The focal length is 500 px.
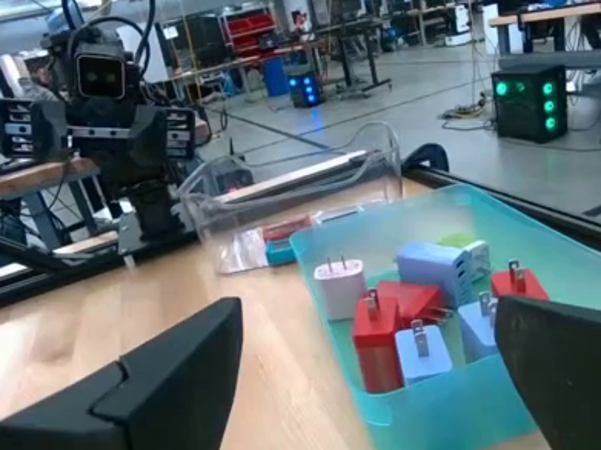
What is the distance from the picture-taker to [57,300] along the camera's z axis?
25.69 inches

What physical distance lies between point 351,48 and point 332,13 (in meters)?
0.562

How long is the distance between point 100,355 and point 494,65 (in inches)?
159.13

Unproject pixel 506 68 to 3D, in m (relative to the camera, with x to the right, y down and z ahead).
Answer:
(1.520, -1.156, 3.617)

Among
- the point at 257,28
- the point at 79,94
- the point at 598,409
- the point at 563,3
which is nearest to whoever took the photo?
the point at 598,409

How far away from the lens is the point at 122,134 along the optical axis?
1.748ft

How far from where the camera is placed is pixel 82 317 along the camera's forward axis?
0.585 m

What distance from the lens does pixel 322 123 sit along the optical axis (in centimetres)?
480.2

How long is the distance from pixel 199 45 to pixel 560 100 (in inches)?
130.54

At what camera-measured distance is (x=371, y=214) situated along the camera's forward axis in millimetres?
482

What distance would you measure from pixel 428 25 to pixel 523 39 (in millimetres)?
1903

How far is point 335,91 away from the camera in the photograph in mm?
5663

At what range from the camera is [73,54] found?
52.7cm

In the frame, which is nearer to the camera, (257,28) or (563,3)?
(563,3)

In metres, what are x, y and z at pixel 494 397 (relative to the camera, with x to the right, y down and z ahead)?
(0.104, 0.093, 0.261)

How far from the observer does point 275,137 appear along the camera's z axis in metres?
4.610

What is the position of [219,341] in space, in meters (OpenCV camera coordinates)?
(-0.015, 0.021, 0.091)

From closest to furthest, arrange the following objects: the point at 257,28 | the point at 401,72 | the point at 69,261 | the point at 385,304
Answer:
the point at 385,304 < the point at 69,261 < the point at 257,28 < the point at 401,72

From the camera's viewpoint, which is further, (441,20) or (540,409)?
(441,20)

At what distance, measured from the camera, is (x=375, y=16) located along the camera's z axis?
17.121 ft

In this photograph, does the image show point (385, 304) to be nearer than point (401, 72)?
Yes

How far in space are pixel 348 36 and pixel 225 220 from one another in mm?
5144

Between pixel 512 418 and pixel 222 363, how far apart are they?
0.238 metres
